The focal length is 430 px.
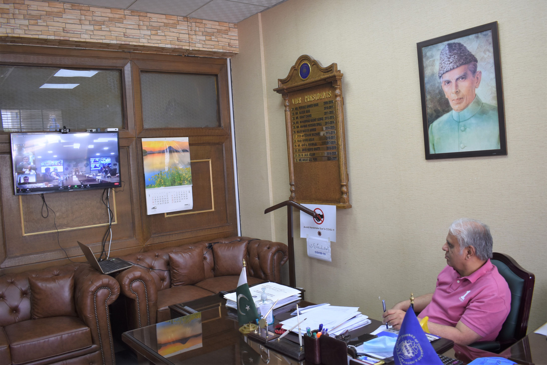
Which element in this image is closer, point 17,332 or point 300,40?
point 17,332

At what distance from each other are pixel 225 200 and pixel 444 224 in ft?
8.36

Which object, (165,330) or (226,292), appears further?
(226,292)

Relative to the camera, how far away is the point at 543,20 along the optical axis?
7.79ft

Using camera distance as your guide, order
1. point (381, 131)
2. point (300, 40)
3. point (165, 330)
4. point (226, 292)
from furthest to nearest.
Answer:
point (300, 40) > point (381, 131) > point (226, 292) > point (165, 330)

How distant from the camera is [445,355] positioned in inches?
66.0

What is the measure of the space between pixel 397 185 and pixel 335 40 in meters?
1.33

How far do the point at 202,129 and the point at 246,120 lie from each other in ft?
1.60

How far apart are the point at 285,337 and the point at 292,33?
2947 mm

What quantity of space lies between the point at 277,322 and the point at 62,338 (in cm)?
184

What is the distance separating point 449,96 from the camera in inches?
111

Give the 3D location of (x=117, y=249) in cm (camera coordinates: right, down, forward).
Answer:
(-151, 65, 416)

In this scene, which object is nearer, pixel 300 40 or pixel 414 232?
pixel 414 232

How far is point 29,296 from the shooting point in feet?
11.3

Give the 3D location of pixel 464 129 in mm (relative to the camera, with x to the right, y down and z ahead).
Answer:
(1223, -339, 2764)

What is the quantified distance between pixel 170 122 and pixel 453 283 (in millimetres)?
3279

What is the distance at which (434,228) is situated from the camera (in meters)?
2.99

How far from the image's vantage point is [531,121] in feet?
8.07

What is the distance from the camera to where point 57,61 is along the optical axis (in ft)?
12.8

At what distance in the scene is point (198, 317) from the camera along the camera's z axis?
2447 mm

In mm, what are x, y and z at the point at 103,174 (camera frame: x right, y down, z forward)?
(-1572, -75, 3988)

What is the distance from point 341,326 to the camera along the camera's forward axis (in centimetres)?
199

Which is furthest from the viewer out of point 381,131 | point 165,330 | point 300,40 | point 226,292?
point 300,40
